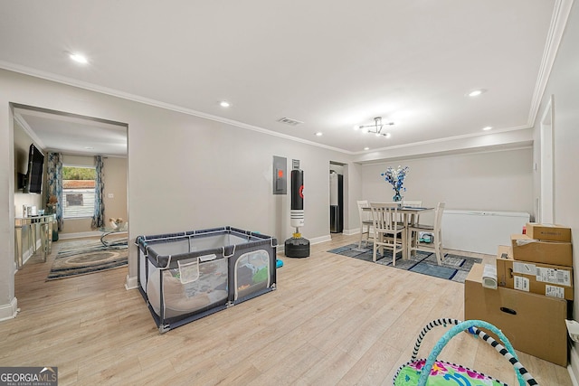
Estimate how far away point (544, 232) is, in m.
1.669
